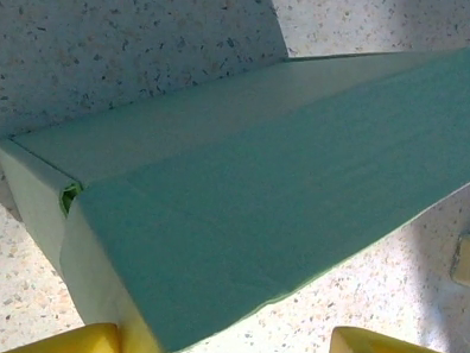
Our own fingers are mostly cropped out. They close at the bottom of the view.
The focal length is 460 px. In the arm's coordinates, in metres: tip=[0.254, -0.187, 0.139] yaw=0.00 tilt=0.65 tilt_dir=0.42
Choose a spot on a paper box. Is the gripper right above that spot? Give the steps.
Paper box: pixel (183, 209)
Spot straight below the gripper: (55, 205)
Error right in the picture ≈ -0.003 m
Error up in the picture ≈ 0.027 m
Picture right, in the arm's axes = (cos(yaw), sin(yaw)) = (cos(0.00), sin(0.00)) = (1.000, 0.000)
Picture up, in the arm's axes = (-sin(yaw), cos(yaw)) = (0.000, 1.000)
Move = error right × picture right + error up × picture up = -0.003 × (1.000, 0.000) + 0.027 × (0.000, 1.000) = (-0.003, 0.027) m
New position = tip + move = (0.254, -0.187) + (-0.003, 0.027) = (0.251, -0.160) m
Distance to move = √((-0.003)² + 0.027²) = 0.027 m
Lined up (within 0.02 m)? 0.027 ≥ 0.02, so no
